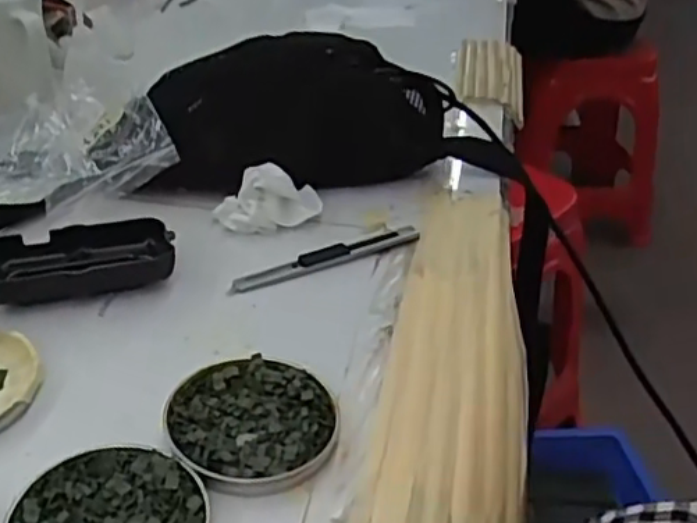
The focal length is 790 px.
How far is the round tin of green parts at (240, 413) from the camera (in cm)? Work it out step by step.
Endpoints: (163, 421), (338, 421)
Real span ~ 8.0 cm
Span in pixels = 338 - 163 = 175 px
Depth = focal length * real span / span in pixels = 790 * 8.0 / 175 = 36.1 cm
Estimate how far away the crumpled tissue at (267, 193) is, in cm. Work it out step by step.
Endpoints: (213, 210), (322, 210)
Real span ~ 7.4 cm
Span in pixels = 322 - 213 = 109 px
Depth = focal length * real span / span in pixels = 790 * 7.4 / 109 = 53.6 cm
